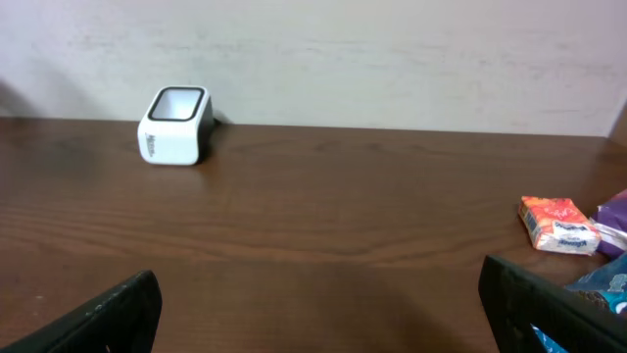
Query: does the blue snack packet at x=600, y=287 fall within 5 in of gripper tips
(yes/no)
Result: no
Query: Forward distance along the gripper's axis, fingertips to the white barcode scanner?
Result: 14.8 in
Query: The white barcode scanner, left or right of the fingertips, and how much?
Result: 7.7 in to the left
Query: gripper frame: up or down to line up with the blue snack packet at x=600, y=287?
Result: down
